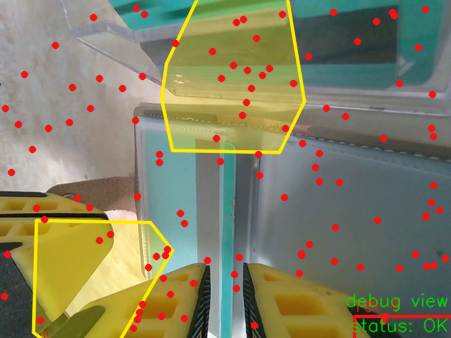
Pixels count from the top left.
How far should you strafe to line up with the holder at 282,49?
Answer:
1.5 centimetres right.
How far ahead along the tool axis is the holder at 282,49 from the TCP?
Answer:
Around 1.4 centimetres.
